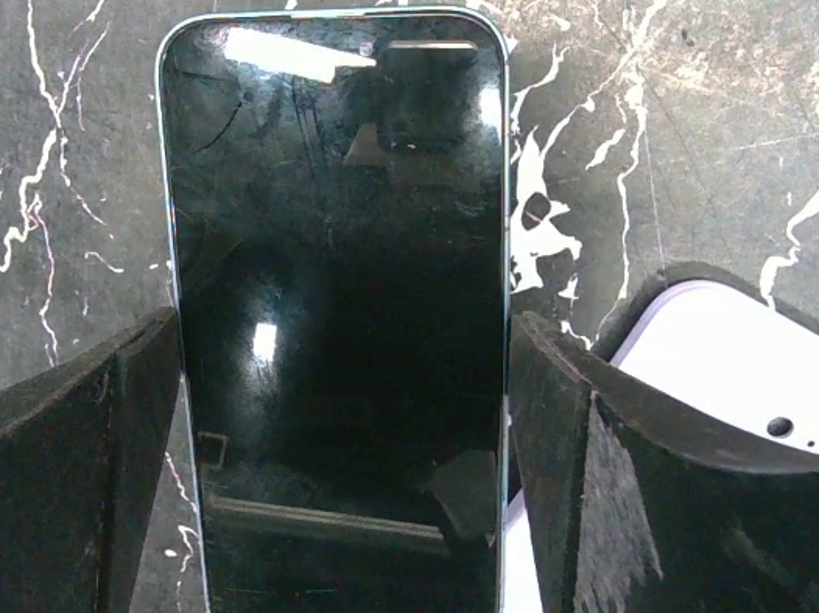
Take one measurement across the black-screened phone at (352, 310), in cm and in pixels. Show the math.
Physical span ~ 6.9 cm
Endpoints: (176, 311), (504, 310)
Span in pixels = sqrt((504 - 176)**2 + (311 - 310)**2) = 328 px
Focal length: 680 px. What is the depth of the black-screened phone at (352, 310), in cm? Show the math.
Depth = focal length * physical span / span in pixels = 680 * 6.9 / 328 = 14.3 cm
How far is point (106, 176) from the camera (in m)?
0.20
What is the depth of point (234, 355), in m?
0.14
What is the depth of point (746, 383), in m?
0.17
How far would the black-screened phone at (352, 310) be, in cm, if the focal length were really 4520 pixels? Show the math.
Depth = focal length * physical span / span in pixels = 4520 * 6.9 / 328 = 95.1 cm
